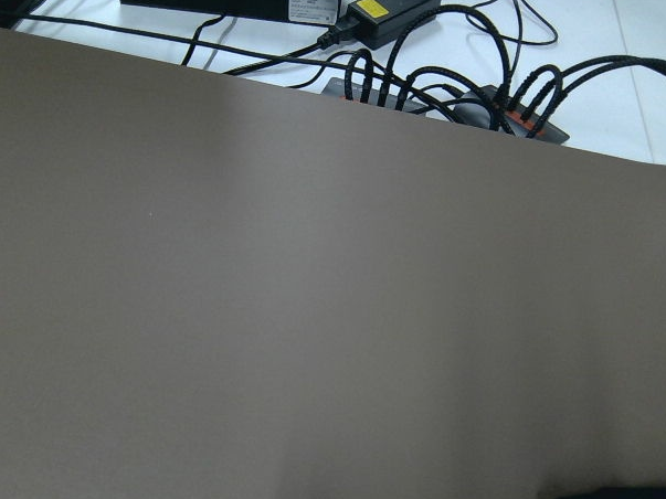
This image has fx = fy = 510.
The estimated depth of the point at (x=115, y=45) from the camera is 49.2 centimeters.
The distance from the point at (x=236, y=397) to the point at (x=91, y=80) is 25.1 centimeters.
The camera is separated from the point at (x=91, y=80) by 36.4 centimeters.
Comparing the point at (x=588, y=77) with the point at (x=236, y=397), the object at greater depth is the point at (x=588, y=77).
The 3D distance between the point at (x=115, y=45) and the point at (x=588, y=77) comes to 42.7 centimeters.
